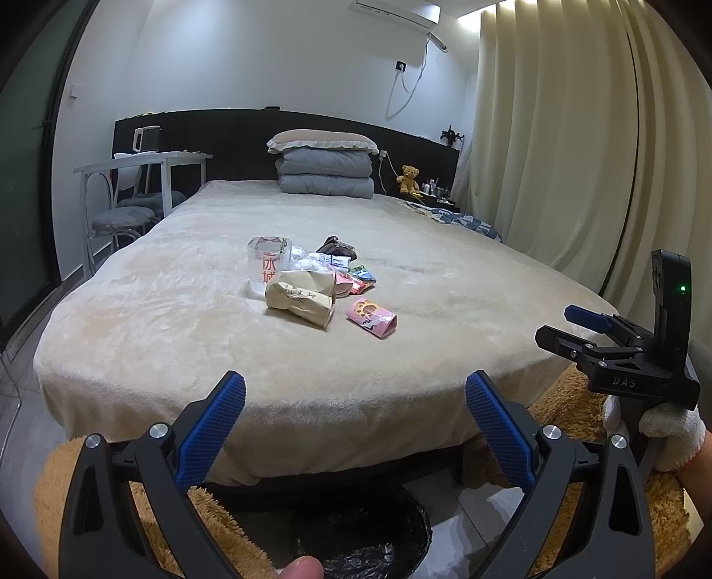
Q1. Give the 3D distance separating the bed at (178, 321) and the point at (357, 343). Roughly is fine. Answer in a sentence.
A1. The bed at (178, 321) and the point at (357, 343) sit about 0.22 m from each other.

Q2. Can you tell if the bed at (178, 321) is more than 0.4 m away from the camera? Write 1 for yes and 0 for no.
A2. 0

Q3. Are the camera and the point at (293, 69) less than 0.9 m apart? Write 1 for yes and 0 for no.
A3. 0

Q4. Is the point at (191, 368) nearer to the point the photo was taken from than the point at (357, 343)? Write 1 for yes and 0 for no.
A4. 1

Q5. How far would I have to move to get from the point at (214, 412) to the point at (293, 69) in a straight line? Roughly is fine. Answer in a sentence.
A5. The distance from the point at (214, 412) to the point at (293, 69) is 2.36 m.

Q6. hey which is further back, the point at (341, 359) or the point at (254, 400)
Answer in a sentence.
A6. Seen from the camera, of the point at (341, 359) and the point at (254, 400) the further one is the point at (341, 359).

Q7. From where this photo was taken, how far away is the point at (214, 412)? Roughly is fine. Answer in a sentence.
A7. The distance from the camera to the point at (214, 412) comes out to 0.08 m.

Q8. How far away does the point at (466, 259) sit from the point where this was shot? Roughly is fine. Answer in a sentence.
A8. From where the picture was taken, the point at (466, 259) is about 0.72 m away.

